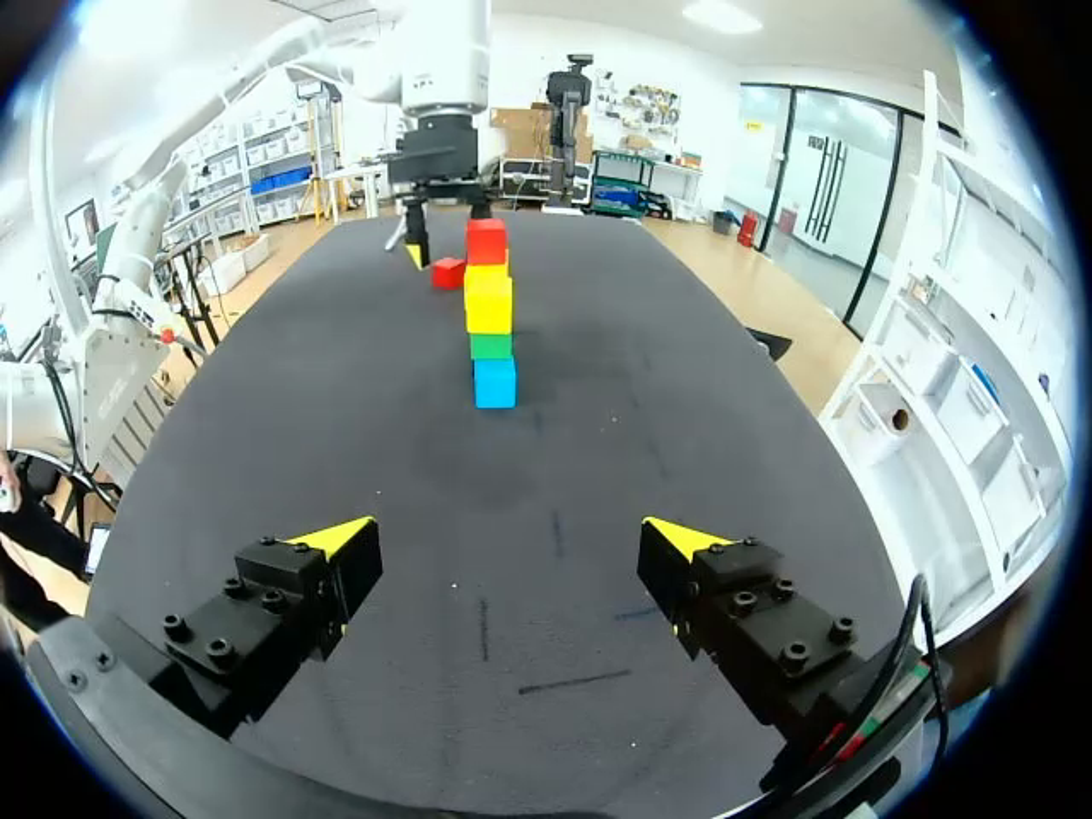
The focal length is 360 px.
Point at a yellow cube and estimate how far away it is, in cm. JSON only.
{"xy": [487, 294], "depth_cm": 23.0}
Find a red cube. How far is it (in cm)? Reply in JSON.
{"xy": [487, 238], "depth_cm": 25.2}
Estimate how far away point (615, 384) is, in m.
0.304
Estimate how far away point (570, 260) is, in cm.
51.1
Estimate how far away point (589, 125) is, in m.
3.362
